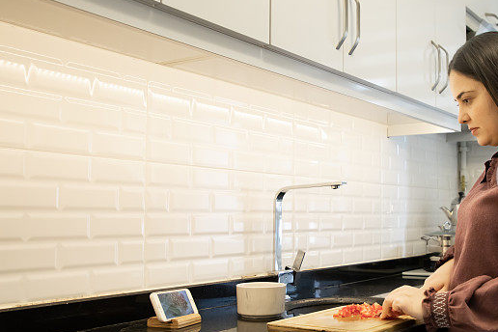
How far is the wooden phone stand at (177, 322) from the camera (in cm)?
144.9
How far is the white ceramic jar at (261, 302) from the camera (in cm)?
160.3
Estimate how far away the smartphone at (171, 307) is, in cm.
148.4
